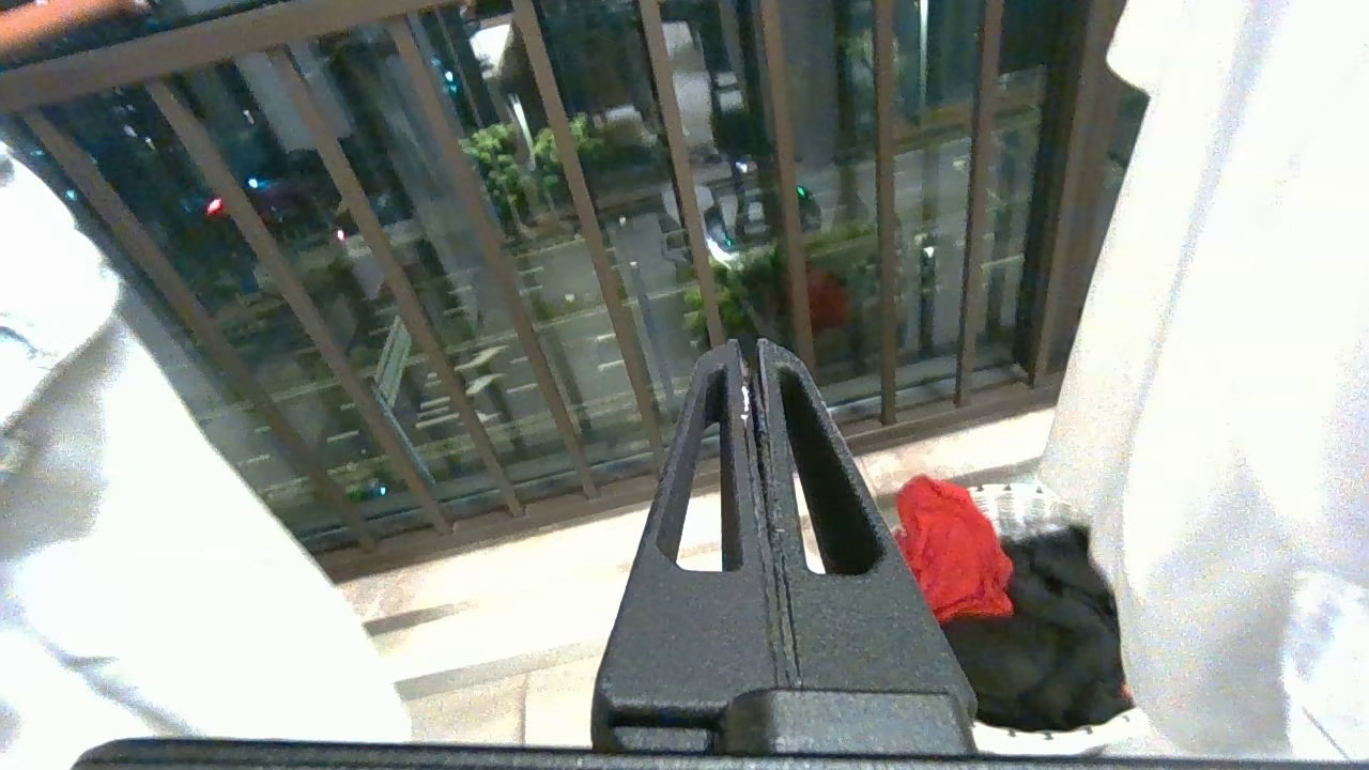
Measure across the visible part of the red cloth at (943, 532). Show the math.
True size ≈ 19.1 cm
Endpoints: (915, 477), (987, 616)
Size in the image = √((987 - 915)² + (616 - 477)²) = 157 px
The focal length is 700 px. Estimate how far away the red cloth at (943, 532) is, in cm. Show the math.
Distance = focal length × true size / size in the image = 700 × 19.1 / 157 = 85.2 cm
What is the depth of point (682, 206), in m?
0.888
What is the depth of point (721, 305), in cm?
99.0
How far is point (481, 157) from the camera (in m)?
0.841
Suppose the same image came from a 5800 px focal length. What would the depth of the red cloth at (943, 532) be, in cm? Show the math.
Distance = focal length × true size / size in the image = 5800 × 19.1 / 157 = 705.6 cm
